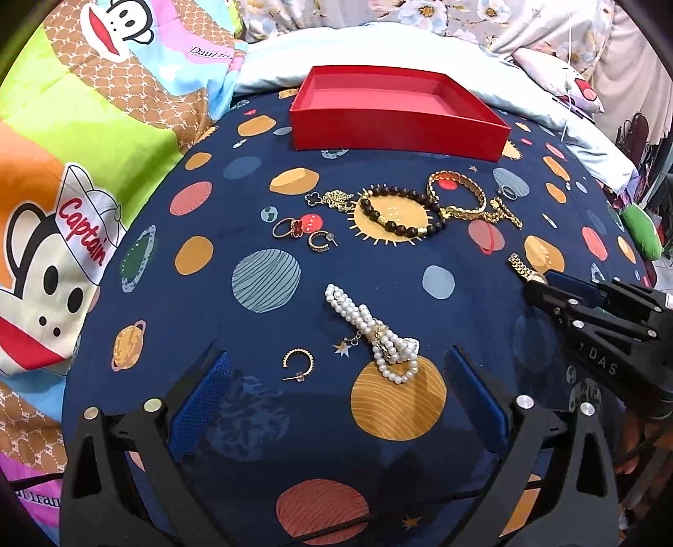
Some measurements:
So which is further, pixel (327, 260) or pixel (229, 450)?
Answer:
pixel (327, 260)
At what distance from the camera does pixel (209, 168) appear? (in m)
Answer:
0.253 meters
Which is the more faraway one, pixel (438, 197) or pixel (502, 409)?
Answer:
pixel (438, 197)
What is the Euclidean distance between pixel (327, 260) and pixel (229, 450)? (in m)
Answer:
0.138 meters
How much is the distance from pixel (342, 125) to pixel (438, 197)? (in m)
Answer:
0.118 meters
